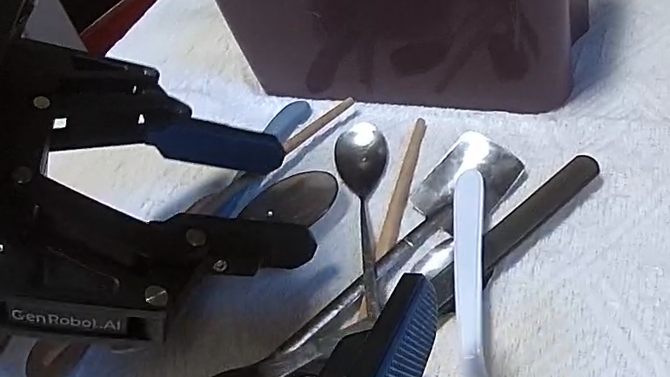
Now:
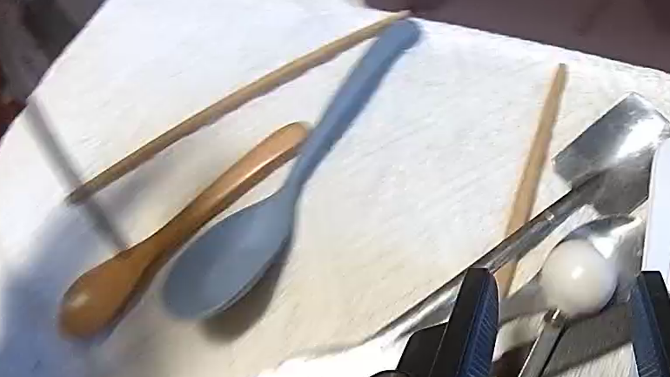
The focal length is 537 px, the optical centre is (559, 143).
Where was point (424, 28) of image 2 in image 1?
[312, 106]
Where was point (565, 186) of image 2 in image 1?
[420, 216]
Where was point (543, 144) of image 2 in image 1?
[405, 185]
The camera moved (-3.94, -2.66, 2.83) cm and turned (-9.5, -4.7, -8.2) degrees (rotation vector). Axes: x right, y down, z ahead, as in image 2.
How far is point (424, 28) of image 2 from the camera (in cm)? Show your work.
Match in image 1: (312, 106)
Lens distortion: too large to triangulate
Estimated depth ≈ 22.7 cm
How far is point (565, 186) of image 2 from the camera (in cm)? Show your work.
Match in image 1: (420, 216)
Lens distortion: small
With the camera's turn undone = (420, 216) rotated by (9.5, 4.7, 8.2) degrees = (464, 109)
Parallax in x = 464 − 565 = -101 px
Pixels from centre = 464 − 559 = -95 px
Depth = (focal length × move right − pixels from centre × move ahead) / parallax = (537 × (-3.94) − (-95) × 2.83) / (-101) = (-2115.78 − (-268.85)) / (-101) = -1846.93 / (-101) = 18.3 cm
